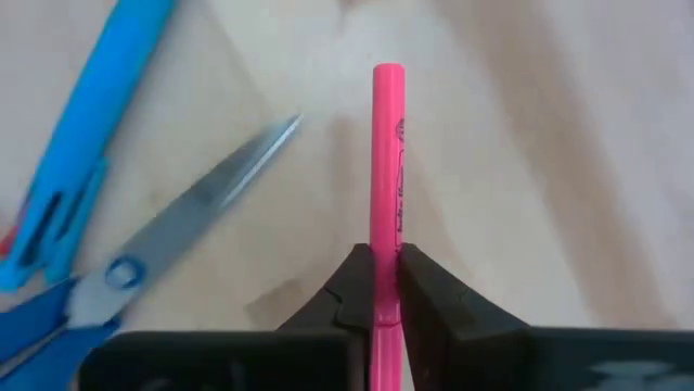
Could you check which is nearer to the camera, the thin pink pen at (387, 163) or the surface at (217, 66)? thin pink pen at (387, 163)
I need to know if the surface at (266, 227) is closer than 62 millimetres to the camera. No.
In this photo, does the surface at (227, 36) lie less than 200 millimetres from the point the shot was taken from? Yes.
Estimate the distance from the camera to the surface at (562, 33). [mm] Digits only. 151
How far is the thin pink pen at (387, 163) away from the surface at (562, 33), in mm? Digits only. 114
